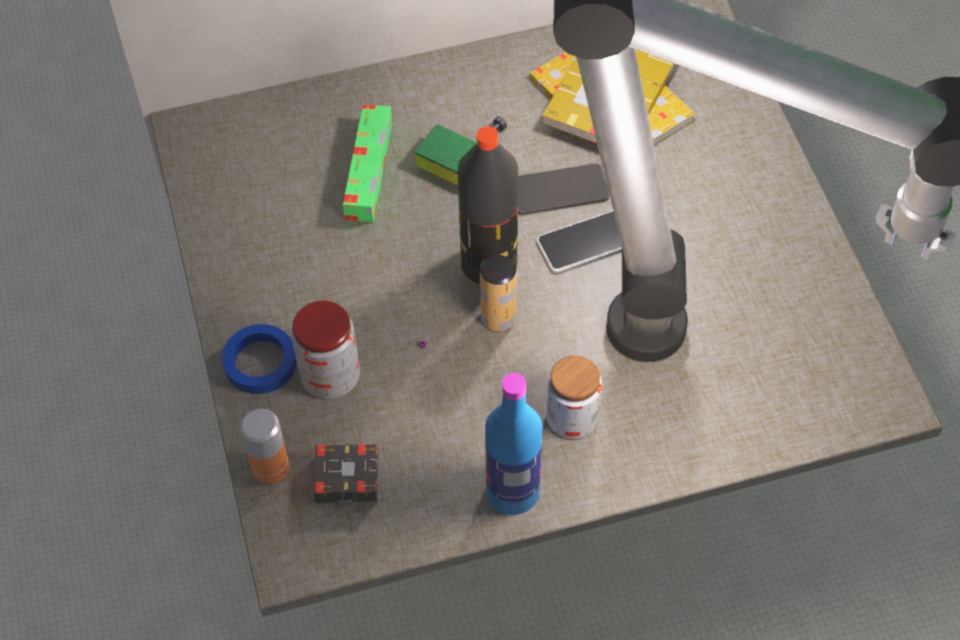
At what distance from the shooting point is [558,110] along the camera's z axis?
258.6 cm

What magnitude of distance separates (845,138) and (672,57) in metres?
1.789

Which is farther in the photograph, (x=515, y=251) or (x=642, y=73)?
(x=642, y=73)

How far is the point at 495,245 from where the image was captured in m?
2.367

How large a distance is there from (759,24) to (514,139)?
4.328 feet

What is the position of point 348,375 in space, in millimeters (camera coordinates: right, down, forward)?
(-191, 81, 2316)

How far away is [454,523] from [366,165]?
0.624 m

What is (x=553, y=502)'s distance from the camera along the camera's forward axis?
2255 mm

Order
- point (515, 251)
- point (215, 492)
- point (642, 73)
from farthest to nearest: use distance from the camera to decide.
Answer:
point (215, 492)
point (642, 73)
point (515, 251)

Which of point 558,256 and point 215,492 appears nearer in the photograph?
point 558,256

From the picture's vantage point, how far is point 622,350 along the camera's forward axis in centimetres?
237.2

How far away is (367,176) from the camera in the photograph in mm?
2521

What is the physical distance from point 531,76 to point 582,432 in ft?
2.239

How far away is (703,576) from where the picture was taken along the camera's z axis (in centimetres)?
297.5

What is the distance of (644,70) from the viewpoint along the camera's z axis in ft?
8.629

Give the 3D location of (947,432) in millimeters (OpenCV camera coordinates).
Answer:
(918, 221, 3132)

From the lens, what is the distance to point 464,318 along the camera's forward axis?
95.43 inches
